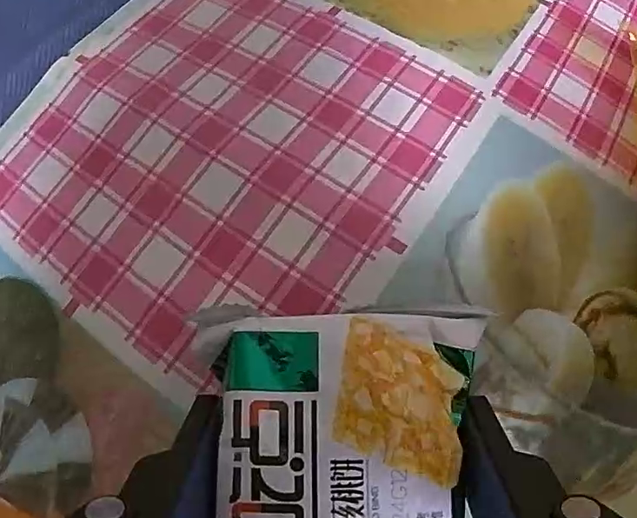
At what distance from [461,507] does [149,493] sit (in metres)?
0.058

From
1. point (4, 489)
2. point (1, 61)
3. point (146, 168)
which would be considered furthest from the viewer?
point (1, 61)

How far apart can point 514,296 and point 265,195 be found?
73 mm

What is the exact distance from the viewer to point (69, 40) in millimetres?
176

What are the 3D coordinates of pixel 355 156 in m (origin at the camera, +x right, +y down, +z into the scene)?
(0.011, -0.030, 0.152)

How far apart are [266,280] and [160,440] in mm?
50

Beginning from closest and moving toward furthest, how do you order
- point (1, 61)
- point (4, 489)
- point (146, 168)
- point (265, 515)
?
point (265, 515), point (4, 489), point (146, 168), point (1, 61)

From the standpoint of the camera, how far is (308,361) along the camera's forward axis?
0.104m

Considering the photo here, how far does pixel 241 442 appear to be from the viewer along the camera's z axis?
9.7cm

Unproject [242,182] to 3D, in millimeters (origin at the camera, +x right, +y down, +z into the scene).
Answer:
(-22, -21, 149)

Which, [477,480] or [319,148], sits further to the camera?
[319,148]

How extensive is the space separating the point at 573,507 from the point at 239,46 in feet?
0.536

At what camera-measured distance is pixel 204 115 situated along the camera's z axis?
0.519 ft

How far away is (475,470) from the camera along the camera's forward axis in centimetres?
9.1

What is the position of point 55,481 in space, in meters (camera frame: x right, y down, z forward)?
(-0.070, 0.057, 0.119)

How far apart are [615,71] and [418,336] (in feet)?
0.444

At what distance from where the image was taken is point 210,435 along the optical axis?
0.097 meters

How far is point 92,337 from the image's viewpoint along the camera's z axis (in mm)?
133

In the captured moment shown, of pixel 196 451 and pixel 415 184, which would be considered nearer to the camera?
pixel 196 451

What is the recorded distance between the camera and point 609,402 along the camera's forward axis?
123mm

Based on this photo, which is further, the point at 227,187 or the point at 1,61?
the point at 1,61

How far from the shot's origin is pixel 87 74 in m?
0.168

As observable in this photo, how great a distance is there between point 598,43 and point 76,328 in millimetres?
202
